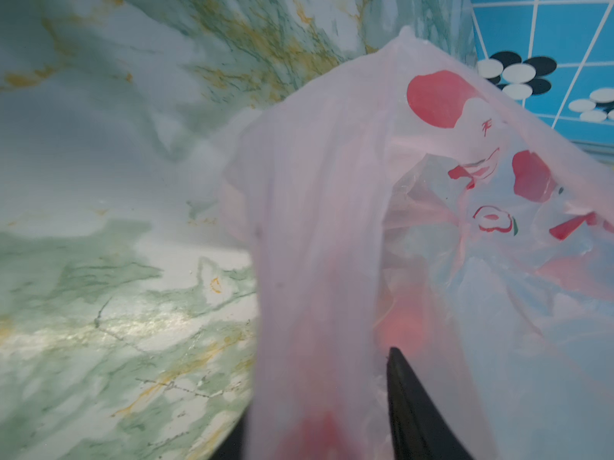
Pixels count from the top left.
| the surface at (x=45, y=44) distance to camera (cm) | 9.4 |
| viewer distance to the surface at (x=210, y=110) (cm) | 13.6 |
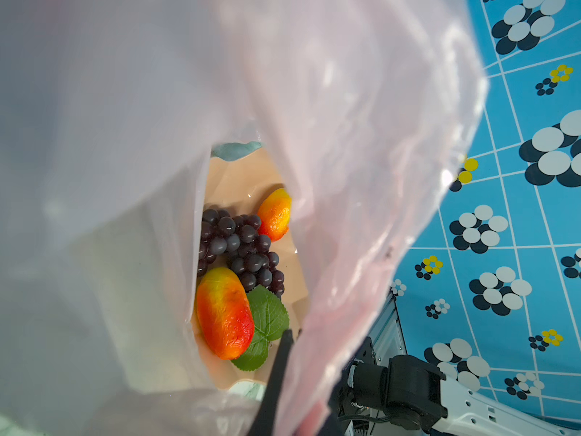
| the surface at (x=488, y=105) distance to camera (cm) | 54.6 |
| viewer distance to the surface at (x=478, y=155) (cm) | 57.1 |
